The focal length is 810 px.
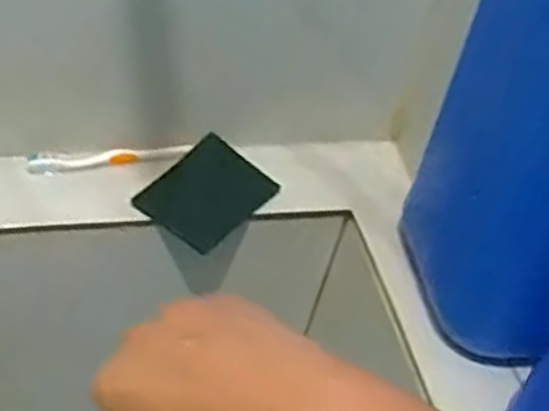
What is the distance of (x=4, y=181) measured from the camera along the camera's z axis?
0.67 metres

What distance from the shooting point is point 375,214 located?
693 mm

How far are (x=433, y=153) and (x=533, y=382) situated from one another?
17.6 centimetres

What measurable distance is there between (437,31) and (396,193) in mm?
146

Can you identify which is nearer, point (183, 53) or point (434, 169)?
point (434, 169)

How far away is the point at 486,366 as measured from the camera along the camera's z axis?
2.012ft

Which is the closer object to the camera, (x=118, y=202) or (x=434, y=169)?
(x=434, y=169)

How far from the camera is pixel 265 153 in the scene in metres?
0.73

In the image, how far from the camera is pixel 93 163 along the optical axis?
691 millimetres

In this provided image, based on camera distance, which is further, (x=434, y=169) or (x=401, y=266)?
(x=401, y=266)

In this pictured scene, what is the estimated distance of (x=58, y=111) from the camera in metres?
0.68

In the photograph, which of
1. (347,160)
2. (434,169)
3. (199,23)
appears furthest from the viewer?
(347,160)

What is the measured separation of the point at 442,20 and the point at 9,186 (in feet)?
1.30

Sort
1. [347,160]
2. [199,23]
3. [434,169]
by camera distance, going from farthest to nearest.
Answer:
[347,160], [199,23], [434,169]

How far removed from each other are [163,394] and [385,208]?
422mm

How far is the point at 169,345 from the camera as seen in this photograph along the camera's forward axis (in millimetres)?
311

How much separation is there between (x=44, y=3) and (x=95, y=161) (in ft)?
0.50

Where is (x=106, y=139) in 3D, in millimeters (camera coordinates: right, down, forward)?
(-149, -59, 715)

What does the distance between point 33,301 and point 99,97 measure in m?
0.18

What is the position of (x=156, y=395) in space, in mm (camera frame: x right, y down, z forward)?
(-44, 72, 304)

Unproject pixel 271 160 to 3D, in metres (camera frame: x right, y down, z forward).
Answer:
(-0.003, -0.040, 0.726)

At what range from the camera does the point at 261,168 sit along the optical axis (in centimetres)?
71.4

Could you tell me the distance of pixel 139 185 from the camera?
2.232 feet
